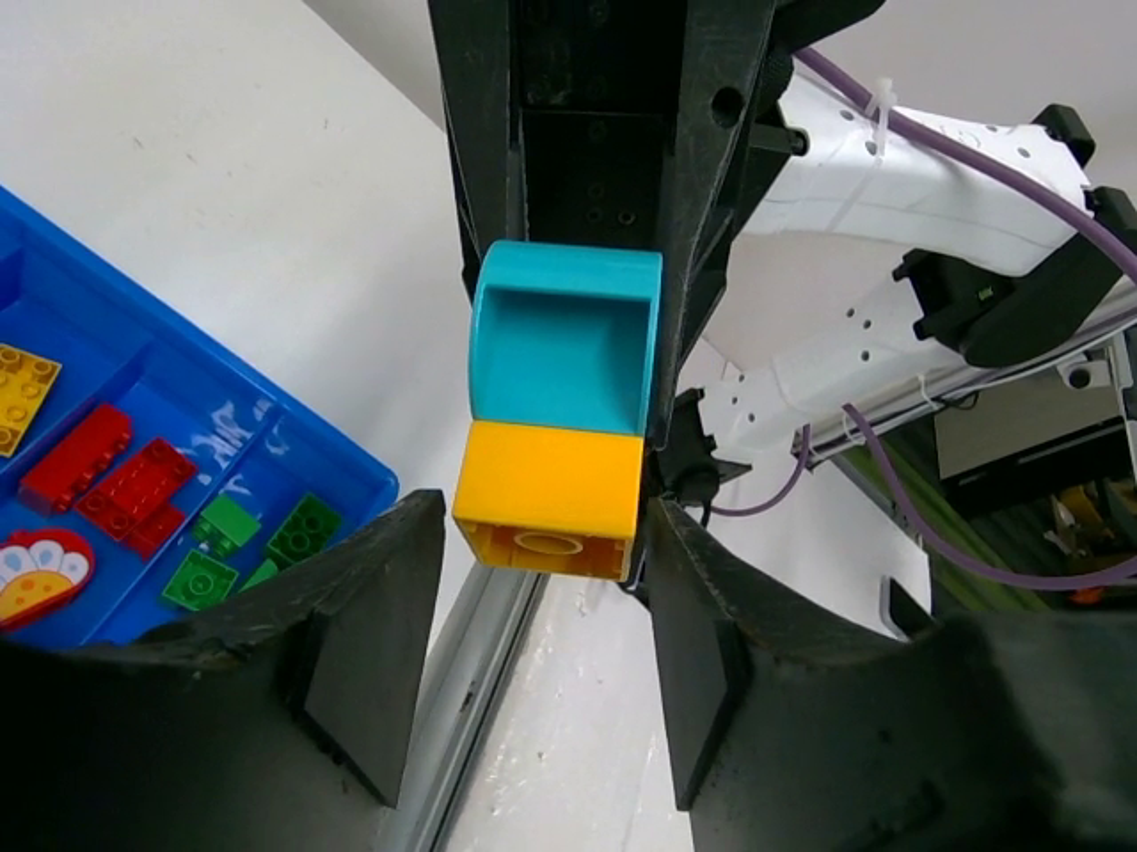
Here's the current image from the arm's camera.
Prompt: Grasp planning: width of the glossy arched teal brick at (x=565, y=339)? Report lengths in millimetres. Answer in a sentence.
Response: Width-wise, the glossy arched teal brick at (x=565, y=339) comes in at 33 millimetres.

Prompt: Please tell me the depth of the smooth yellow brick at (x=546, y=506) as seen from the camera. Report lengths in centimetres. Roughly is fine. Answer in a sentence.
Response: From the lens, the smooth yellow brick at (x=546, y=506) is about 12 centimetres away.

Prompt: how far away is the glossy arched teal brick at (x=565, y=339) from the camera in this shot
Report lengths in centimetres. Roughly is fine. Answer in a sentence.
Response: Looking through the camera, the glossy arched teal brick at (x=565, y=339) is about 13 centimetres away.

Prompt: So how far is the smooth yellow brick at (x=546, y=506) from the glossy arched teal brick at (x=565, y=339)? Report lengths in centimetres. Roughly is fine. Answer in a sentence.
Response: The direct distance between the smooth yellow brick at (x=546, y=506) and the glossy arched teal brick at (x=565, y=339) works out to 3 centimetres.

